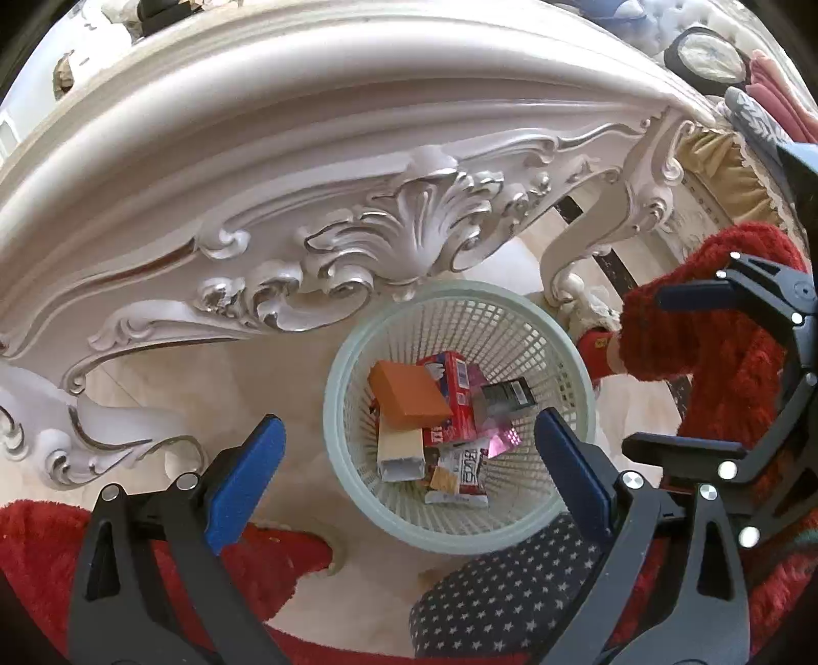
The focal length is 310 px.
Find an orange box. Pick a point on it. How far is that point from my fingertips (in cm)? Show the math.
Where the fingertips would meet: at (408, 414), depth ≈ 13.1 cm
Orange box: at (407, 393), depth ≈ 31.5 cm
Forward = object depth − fingertip depth = 31.5 − 13.1 = 18.4 cm
Right of the fingertips ≈ -0.1 cm
Down from the fingertips ≈ 2.7 cm
Straight-line distance = √(forward² + right² + down²) = √(18.4² + (-0.1)² + 2.7²) = 18.6 cm
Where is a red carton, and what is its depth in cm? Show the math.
Pixel: (447, 368)
Edge pixels: (443, 351), (450, 443)
Size in pixels = √((450 − 443)² + (443 − 351)²) = 92 px
Physical size ≈ 10.5 cm
Depth = focal length × physical size ÷ size in pixels = 310 × 10.5 ÷ 92 = 35.4 cm
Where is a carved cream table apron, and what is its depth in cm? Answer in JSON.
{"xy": [271, 167], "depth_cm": 9.6}
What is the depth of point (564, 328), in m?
0.56
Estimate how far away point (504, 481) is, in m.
0.32
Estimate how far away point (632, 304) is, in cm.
33.2
